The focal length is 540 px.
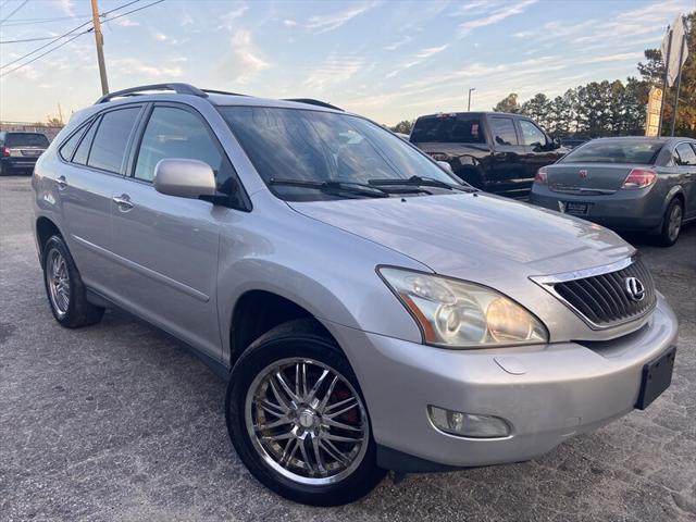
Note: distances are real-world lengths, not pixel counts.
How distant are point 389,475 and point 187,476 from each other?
0.91 meters

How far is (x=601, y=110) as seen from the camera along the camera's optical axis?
7012 cm

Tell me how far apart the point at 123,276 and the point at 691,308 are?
15.4ft

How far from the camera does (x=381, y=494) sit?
2.34m

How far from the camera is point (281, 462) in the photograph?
235 cm

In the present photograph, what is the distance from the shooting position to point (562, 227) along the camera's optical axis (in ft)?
8.58

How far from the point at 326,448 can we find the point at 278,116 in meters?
1.83

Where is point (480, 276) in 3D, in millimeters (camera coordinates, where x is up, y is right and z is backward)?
(-56, 470, -1937)

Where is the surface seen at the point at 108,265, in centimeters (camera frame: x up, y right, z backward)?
(-3, -155, -353)

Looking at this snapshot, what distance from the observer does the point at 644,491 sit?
238cm

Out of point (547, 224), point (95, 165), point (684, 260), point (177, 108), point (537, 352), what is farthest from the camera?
point (684, 260)

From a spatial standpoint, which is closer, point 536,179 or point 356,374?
point 356,374

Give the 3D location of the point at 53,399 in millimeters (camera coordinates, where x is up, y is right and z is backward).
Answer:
(-808, -1715, -3172)

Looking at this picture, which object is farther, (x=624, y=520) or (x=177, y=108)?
(x=177, y=108)

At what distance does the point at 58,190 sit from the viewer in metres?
4.08

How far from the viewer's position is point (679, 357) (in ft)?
12.4

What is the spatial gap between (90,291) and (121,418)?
133cm

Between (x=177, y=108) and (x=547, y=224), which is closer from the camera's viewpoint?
(x=547, y=224)

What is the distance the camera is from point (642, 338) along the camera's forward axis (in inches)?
87.2

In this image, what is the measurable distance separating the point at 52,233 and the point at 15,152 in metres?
18.8

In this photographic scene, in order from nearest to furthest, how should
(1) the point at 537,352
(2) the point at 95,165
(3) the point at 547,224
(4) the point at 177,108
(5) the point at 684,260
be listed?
(1) the point at 537,352 → (3) the point at 547,224 → (4) the point at 177,108 → (2) the point at 95,165 → (5) the point at 684,260

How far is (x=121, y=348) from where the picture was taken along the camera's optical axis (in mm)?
3941

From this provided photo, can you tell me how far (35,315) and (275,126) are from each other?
3.09 m
